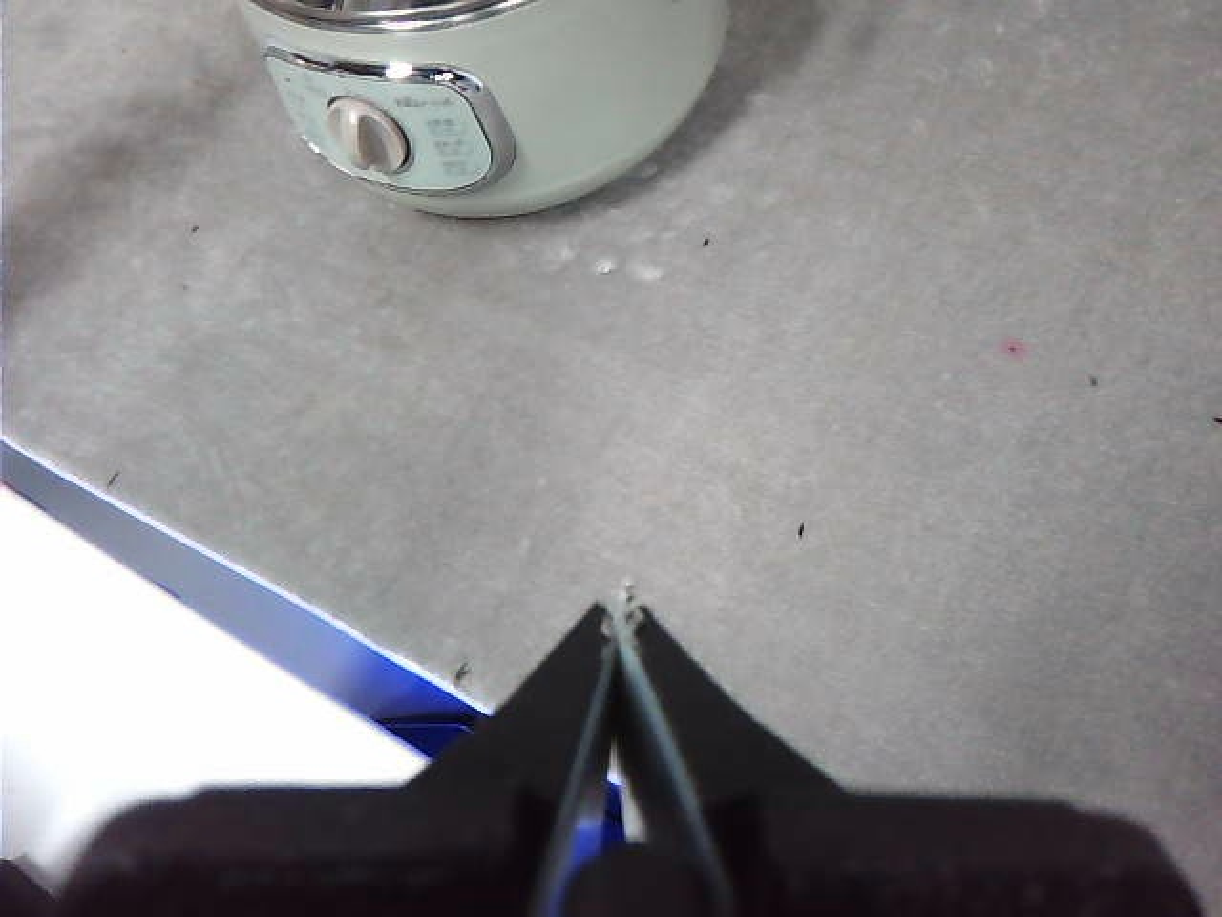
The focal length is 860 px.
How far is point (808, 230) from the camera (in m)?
0.440
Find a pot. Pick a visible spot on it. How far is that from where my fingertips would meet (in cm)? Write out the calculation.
Where the fingertips would meet: at (625, 621), depth ≈ 13.4 cm
Pot: at (495, 96), depth ≈ 38.2 cm
Ahead = object depth − fingertip depth = 38.2 − 13.4 = 24.8 cm
Right of the fingertips ≈ -5.8 cm
Down from the fingertips ≈ -18.5 cm
Distance = √(ahead² + right² + down²) = √(24.8² + (-5.8)² + (-18.5)²) = 31.5 cm
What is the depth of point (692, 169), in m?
0.467
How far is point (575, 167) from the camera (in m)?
0.427
